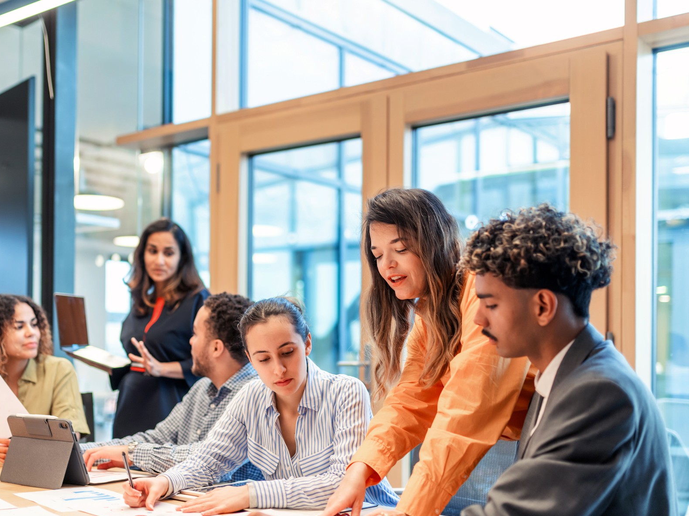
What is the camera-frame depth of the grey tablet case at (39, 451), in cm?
195.5
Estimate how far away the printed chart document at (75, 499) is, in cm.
178.8
